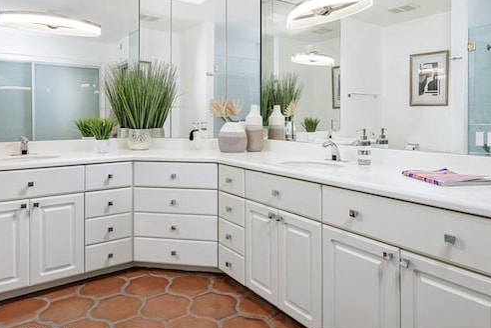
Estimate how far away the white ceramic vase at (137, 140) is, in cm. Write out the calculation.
Edge pixels: (126, 139), (152, 139)
Physical span ≈ 20.4 cm
Span in pixels = 152 − 126 = 26 px
Focal length ≈ 350 px
Depth = focal length × physical span ÷ span in pixels = 350 × 20.4 ÷ 26 = 274.6 cm
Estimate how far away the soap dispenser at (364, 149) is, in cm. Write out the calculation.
Edge pixels: (364, 128), (364, 165)
Physical span ≈ 20.3 cm
Span in pixels = 165 − 128 = 37 px
Depth = focal length × physical span ÷ span in pixels = 350 × 20.3 ÷ 37 = 192.0 cm
